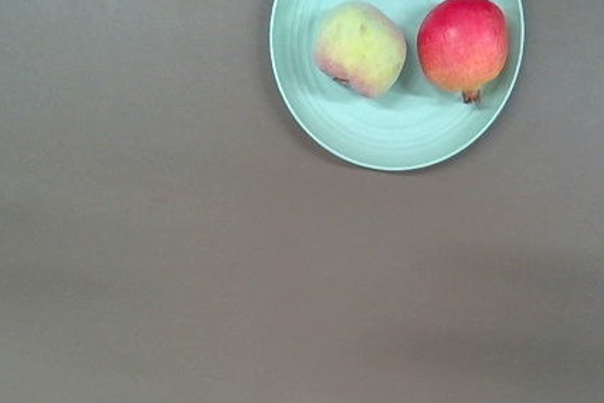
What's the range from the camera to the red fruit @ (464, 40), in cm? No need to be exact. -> Roughly 44 centimetres from the viewpoint.
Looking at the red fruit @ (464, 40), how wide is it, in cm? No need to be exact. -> It measures about 8 centimetres.
